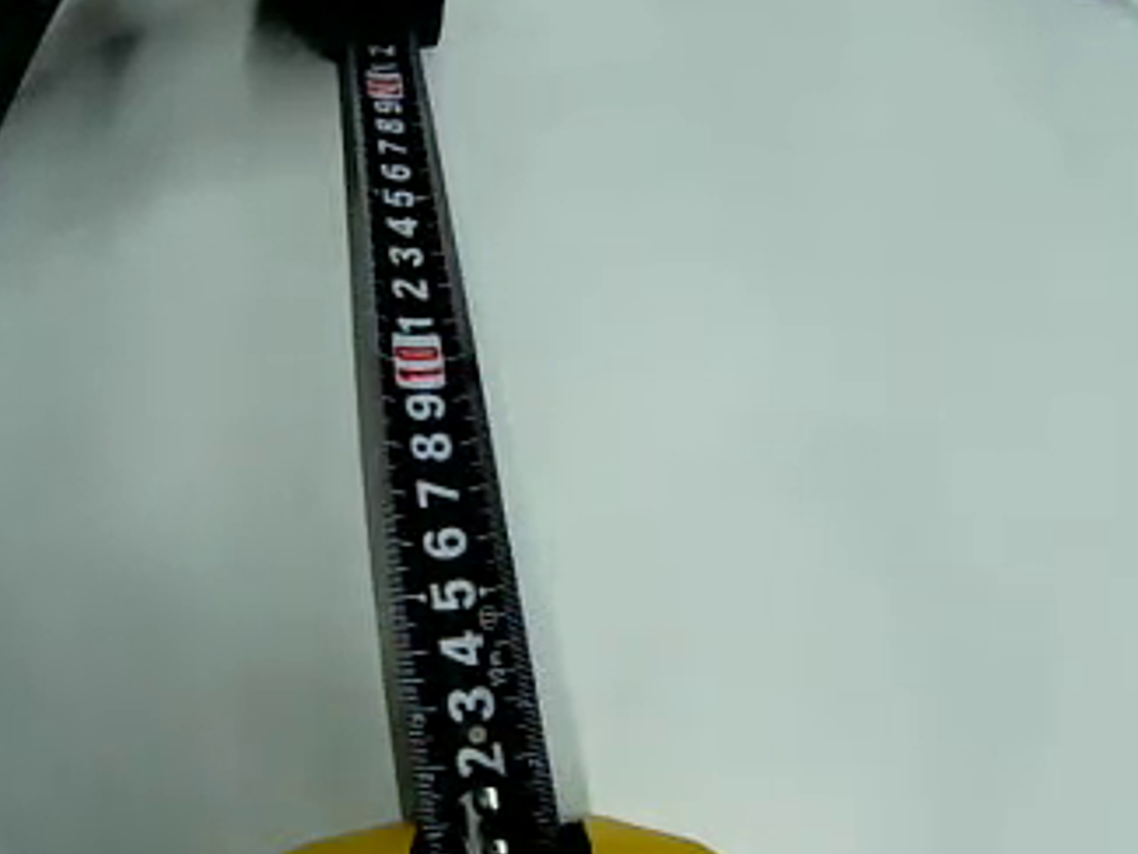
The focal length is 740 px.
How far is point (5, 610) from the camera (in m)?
0.15
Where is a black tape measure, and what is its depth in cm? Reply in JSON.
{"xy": [460, 663], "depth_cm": 12.0}
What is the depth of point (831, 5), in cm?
22.3
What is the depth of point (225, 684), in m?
0.14
